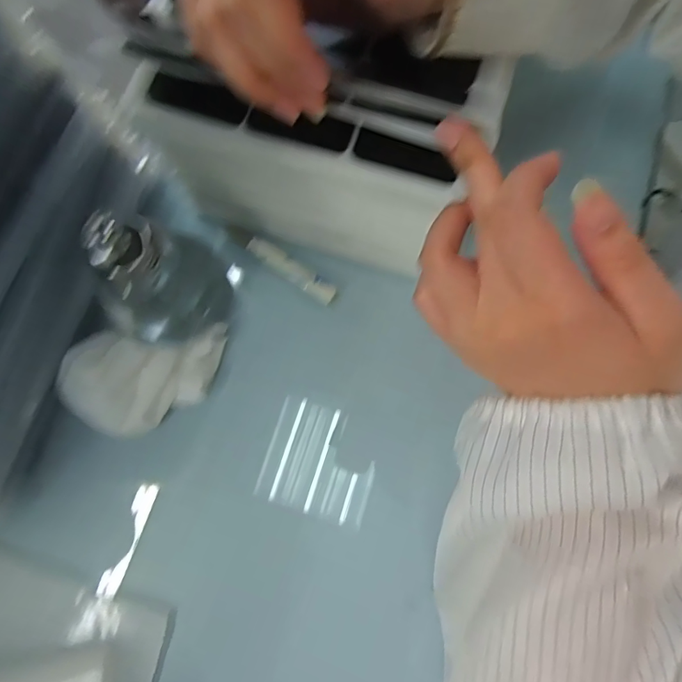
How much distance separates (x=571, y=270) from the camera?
0.172m

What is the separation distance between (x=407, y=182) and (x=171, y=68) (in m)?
0.126

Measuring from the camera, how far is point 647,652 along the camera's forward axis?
0.647 ft

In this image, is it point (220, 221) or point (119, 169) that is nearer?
point (119, 169)

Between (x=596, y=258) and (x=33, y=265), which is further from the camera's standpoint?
(x=33, y=265)

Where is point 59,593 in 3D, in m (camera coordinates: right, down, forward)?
(-0.189, 0.170, 0.311)

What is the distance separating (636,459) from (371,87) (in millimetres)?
184

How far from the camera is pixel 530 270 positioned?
0.570ft

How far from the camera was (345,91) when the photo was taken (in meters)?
0.203

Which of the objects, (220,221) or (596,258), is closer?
(596,258)

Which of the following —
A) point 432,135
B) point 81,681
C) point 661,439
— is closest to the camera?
point 661,439

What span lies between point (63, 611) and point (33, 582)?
0.105 feet

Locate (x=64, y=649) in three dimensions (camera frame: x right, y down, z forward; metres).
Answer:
(-0.171, 0.191, 0.286)

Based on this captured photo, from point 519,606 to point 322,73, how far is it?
0.800 ft

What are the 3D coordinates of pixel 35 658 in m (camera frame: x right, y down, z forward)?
(-0.186, 0.193, 0.281)

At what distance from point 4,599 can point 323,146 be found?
0.350 m

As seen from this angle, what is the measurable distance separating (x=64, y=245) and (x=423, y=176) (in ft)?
0.783

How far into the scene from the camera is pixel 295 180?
0.262m

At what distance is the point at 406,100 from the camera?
0.659 ft

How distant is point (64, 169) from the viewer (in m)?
0.292

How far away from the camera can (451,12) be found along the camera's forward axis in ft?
0.647

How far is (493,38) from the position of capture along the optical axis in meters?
0.212

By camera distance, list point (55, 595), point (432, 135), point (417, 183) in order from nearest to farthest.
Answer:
point (432, 135) < point (417, 183) < point (55, 595)
